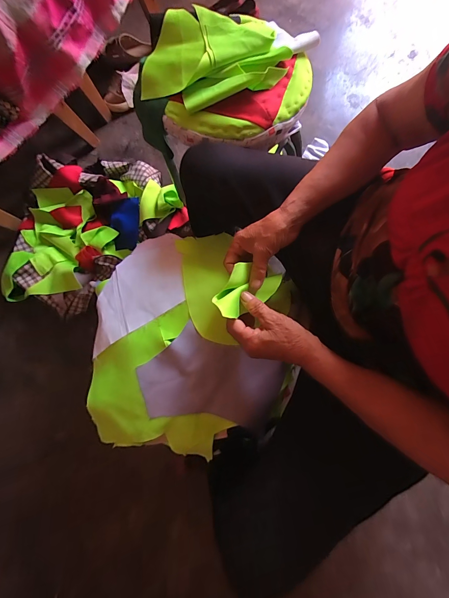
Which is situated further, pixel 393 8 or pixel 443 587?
pixel 393 8

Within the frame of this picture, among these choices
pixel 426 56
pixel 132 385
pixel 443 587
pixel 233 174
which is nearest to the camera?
pixel 233 174

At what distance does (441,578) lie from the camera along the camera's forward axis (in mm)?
749

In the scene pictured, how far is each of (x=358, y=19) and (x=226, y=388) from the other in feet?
4.58

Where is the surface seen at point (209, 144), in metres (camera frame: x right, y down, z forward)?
(-0.025, -0.268, 0.459)

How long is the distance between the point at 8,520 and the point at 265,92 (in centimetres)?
111.3

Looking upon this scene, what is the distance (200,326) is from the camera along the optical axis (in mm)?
501

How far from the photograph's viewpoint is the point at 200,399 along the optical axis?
0.51 meters

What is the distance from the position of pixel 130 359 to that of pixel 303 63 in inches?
23.84

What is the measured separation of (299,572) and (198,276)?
393 millimetres

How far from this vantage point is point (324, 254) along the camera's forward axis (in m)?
0.58

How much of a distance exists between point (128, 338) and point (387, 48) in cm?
128.1

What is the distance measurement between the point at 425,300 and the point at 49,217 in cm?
100.6

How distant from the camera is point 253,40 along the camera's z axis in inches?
16.54

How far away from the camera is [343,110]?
878mm

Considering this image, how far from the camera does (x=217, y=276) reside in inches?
20.30

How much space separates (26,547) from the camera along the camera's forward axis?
0.85 m

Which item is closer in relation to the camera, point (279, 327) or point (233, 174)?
point (279, 327)

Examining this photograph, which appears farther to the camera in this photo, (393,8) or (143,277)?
(393,8)

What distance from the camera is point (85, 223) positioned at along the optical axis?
35.54 inches

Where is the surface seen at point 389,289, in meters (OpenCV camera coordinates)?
(0.186, -0.015, 0.310)

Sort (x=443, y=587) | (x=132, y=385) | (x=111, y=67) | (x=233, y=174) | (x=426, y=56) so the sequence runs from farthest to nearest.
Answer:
(x=111, y=67) → (x=426, y=56) → (x=443, y=587) → (x=132, y=385) → (x=233, y=174)

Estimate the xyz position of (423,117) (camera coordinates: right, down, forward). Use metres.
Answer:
(0.245, -0.224, 0.295)
